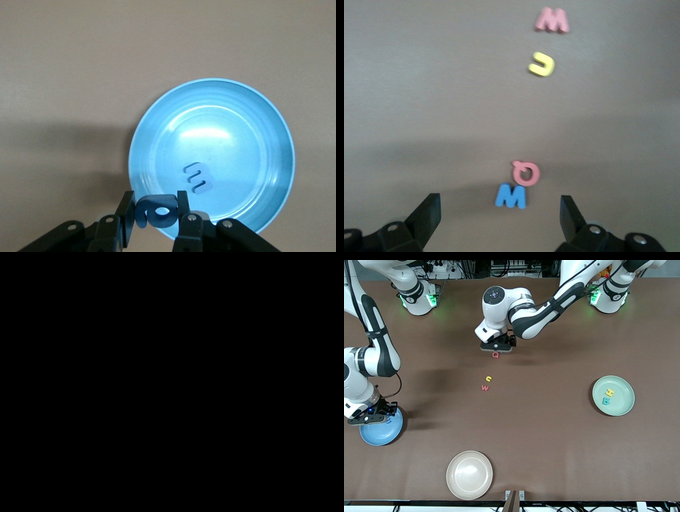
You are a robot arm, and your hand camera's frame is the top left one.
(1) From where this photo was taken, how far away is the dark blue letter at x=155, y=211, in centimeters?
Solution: around 13.7 cm
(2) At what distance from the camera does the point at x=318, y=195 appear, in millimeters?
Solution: around 272 mm
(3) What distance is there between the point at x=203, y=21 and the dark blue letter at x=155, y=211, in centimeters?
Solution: around 23.4 cm
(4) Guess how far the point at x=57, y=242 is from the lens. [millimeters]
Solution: around 96 mm
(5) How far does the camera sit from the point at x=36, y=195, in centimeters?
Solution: around 23.7 cm
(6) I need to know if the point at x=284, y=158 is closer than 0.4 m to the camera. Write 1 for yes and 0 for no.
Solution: 1
